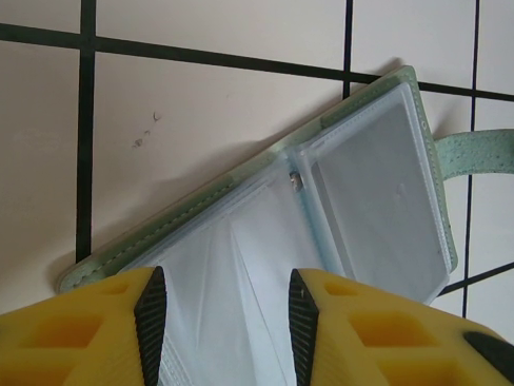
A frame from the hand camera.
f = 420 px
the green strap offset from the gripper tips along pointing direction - 4 inches
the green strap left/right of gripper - Right
